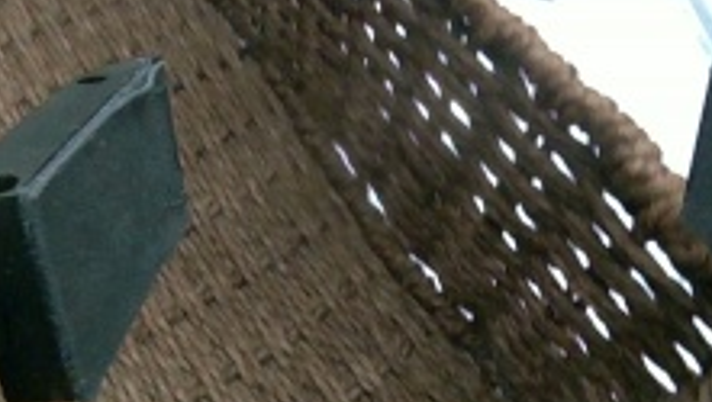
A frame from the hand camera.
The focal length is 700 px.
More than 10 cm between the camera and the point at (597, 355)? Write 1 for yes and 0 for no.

1

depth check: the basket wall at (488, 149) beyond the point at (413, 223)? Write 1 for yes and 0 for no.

0

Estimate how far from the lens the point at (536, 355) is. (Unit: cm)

~19.7 cm

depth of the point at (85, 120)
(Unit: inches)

~3.3 in

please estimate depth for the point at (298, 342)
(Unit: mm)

~223 mm

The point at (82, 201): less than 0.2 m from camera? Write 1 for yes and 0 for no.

1

